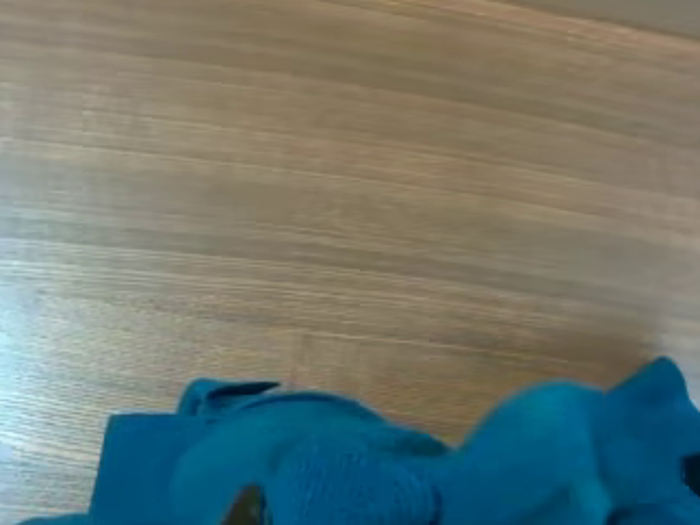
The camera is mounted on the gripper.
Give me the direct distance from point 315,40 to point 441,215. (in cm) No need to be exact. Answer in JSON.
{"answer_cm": 16}

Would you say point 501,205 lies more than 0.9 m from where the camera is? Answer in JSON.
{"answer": false}

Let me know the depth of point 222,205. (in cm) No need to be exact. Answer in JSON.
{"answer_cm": 46}

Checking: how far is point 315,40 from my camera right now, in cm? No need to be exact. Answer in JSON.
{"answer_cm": 51}

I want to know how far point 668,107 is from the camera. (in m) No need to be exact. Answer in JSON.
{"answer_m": 0.55}

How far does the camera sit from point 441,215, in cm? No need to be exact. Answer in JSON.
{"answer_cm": 49}

